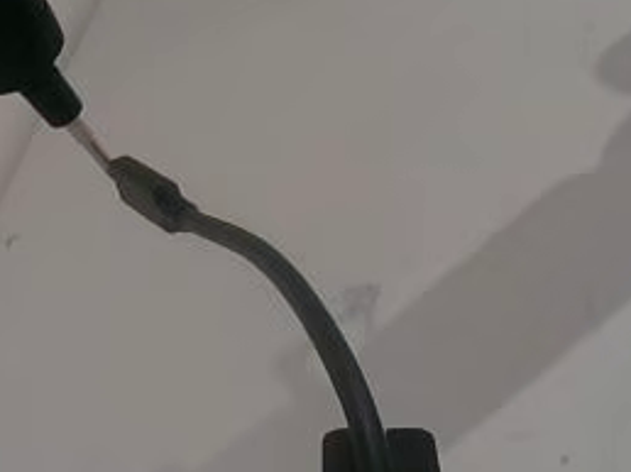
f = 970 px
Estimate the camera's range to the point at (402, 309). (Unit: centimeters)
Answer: Around 37 centimeters.
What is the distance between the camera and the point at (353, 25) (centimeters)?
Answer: Around 60 centimeters.
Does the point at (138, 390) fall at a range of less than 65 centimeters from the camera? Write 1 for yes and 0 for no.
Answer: 1
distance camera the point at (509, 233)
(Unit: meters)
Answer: Around 0.38 meters.
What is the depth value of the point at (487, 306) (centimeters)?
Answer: Around 36 centimeters.
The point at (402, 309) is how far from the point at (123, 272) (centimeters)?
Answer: Around 17 centimeters.
